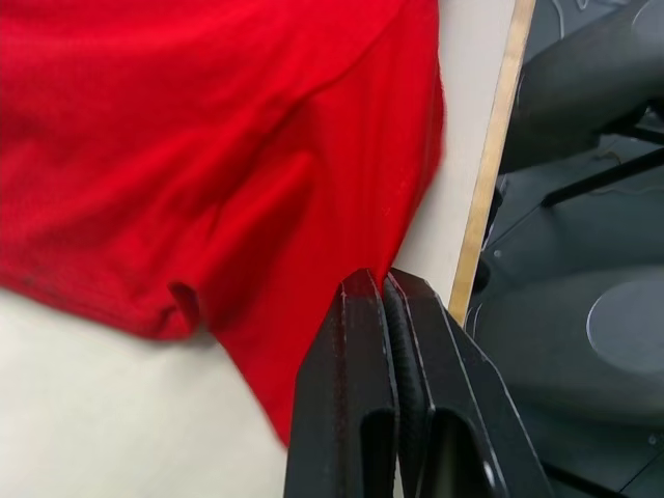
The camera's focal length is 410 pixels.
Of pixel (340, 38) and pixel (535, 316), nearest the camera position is pixel (340, 38).
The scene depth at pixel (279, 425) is 11 centimetres.
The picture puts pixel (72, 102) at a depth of 14 centimetres.
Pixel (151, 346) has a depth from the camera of 12 centimetres.
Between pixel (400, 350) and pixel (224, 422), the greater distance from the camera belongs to pixel (224, 422).
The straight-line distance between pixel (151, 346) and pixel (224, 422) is 3 centimetres.
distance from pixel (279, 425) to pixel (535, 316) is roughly 22 centimetres
